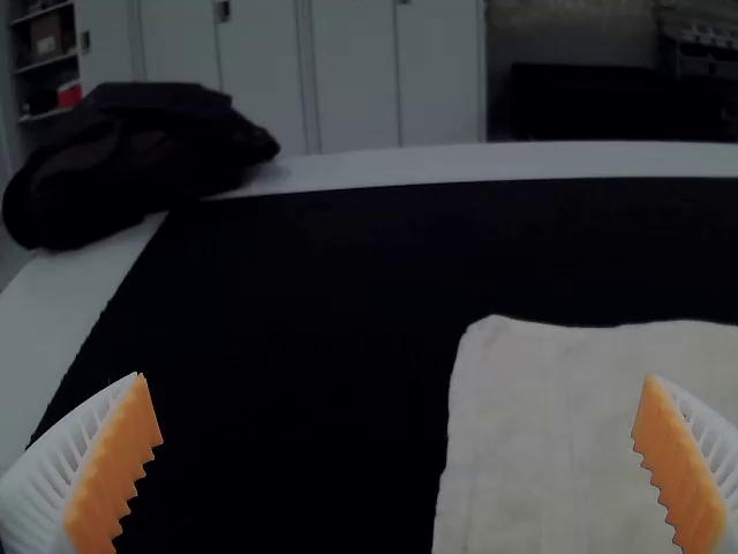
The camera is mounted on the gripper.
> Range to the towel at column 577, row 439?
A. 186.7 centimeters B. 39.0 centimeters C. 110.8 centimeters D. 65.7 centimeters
B. 39.0 centimeters
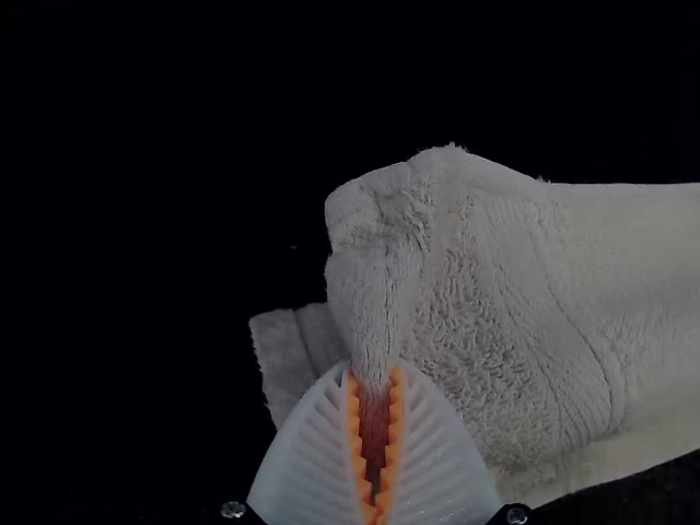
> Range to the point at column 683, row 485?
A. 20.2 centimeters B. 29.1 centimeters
A. 20.2 centimeters
